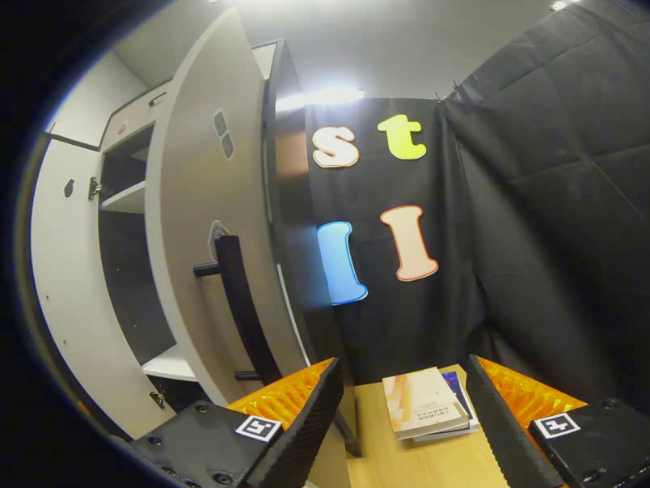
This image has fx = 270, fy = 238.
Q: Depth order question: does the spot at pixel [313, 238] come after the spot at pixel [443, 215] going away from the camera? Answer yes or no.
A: No
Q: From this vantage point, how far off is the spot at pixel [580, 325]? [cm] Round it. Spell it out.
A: Forty-three centimetres
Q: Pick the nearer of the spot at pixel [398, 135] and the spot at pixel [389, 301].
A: The spot at pixel [389, 301]
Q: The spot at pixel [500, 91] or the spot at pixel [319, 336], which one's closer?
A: The spot at pixel [319, 336]
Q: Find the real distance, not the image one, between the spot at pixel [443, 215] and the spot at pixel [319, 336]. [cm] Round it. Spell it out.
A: Seventy-eight centimetres
